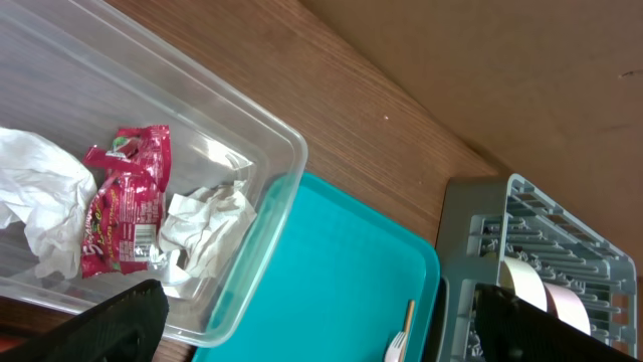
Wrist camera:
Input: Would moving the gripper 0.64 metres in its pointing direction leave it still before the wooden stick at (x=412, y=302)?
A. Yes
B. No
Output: B
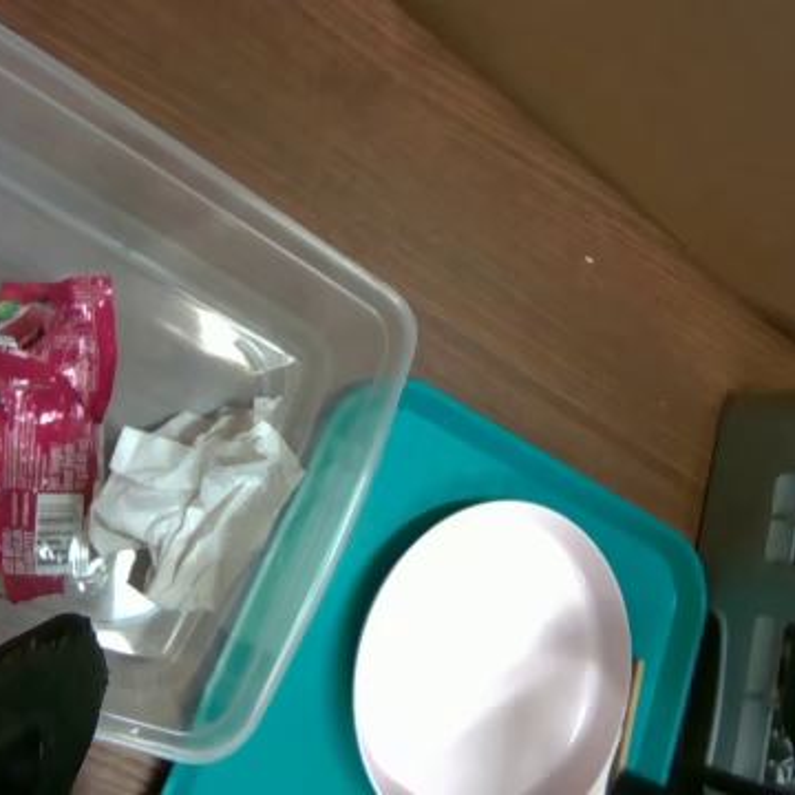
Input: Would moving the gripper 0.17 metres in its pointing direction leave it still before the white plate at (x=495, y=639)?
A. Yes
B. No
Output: A
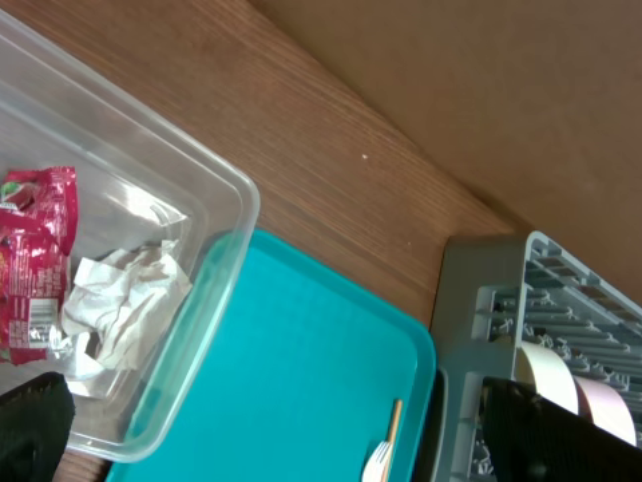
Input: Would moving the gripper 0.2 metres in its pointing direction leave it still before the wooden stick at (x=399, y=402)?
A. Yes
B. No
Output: A
